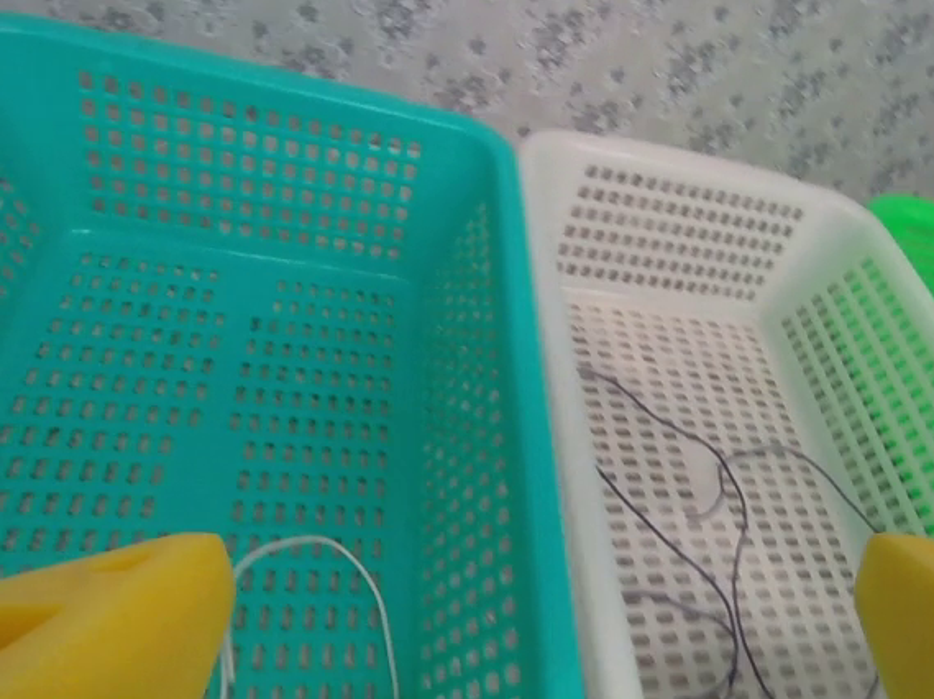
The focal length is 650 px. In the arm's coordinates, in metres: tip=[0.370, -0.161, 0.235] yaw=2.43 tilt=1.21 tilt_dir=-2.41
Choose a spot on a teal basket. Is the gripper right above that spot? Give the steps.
Teal basket: pixel (268, 320)
Going straight down, the gripper lands: below the picture
Offset right in the picture ≈ -0.089 m
Offset up in the picture ≈ 0.202 m
Picture right, in the arm's axes = (cos(yaw), sin(yaw)) = (cos(2.43), sin(2.43)) = (-0.757, 0.653)
Picture up, in the arm's axes = (-sin(yaw), cos(yaw)) = (-0.653, -0.757)
Move = offset right × picture right + offset up × picture up = -0.089 × (-0.757, 0.653) + 0.202 × (-0.653, -0.757) = (-0.065, -0.211) m
Goal = tip + move = (0.370, -0.161) + (-0.065, -0.211) = (0.305, -0.372) m
Length of the move = √((-0.065)² + (-0.211)²) = 0.221 m
Lined up (within 0.02 m)? 0.221 ≥ 0.02, so no
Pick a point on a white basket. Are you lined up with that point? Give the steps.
White basket: pixel (739, 294)
Going straight down, the gripper lands: below the picture
Offset right in the picture ≈ 0.217 m
Offset up in the picture ≈ 0.306 m
Picture right, in the arm's axes = (cos(yaw), sin(yaw)) = (cos(2.43), sin(2.43)) = (-0.757, 0.653)
Picture up, in the arm's axes = (-sin(yaw), cos(yaw)) = (-0.653, -0.757)
Move = offset right × picture right + offset up × picture up = 0.217 × (-0.757, 0.653) + 0.306 × (-0.653, -0.757) = (-0.364, -0.090) m
Goal = tip + move = (0.370, -0.161) + (-0.364, -0.090) = (0.006, -0.251) m
Length of the move = √((-0.364)² + (-0.090)²) = 0.375 m
Lined up (within 0.02 m)? 0.375 ≥ 0.02, so no
